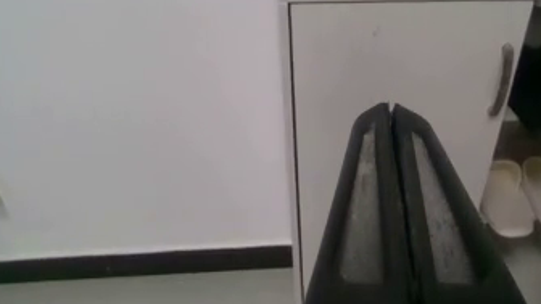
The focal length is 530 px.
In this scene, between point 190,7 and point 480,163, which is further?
point 190,7

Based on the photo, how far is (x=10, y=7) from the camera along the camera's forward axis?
902 mm

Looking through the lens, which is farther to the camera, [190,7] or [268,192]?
[268,192]

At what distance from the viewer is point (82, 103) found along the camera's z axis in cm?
101.9

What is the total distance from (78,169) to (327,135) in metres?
0.66

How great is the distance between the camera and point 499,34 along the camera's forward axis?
57.1 cm

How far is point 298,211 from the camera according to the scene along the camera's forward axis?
2.412ft

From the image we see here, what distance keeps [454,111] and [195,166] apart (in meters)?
0.62

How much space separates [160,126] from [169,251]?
0.36 m

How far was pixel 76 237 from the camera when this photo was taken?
4.133 feet

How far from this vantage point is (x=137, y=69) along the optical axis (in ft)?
3.19

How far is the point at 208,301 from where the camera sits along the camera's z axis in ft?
4.18

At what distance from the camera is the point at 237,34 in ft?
3.02

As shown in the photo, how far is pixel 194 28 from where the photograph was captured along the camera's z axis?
36.00 inches

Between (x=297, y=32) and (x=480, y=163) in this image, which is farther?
(x=480, y=163)

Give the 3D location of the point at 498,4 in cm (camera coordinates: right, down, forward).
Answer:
(24.9, -16.3, 54.6)

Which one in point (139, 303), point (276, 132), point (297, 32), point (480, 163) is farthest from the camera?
point (139, 303)

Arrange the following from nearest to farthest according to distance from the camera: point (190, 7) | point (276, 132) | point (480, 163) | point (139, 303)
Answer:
point (480, 163)
point (190, 7)
point (276, 132)
point (139, 303)

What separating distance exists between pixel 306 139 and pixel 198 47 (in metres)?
0.37

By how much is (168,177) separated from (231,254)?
0.27 metres

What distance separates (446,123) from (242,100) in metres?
0.46

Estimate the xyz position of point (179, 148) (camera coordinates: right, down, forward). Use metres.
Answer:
(-0.177, -0.007, 1.088)

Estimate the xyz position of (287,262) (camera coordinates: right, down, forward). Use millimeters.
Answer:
(45, 272, 1303)
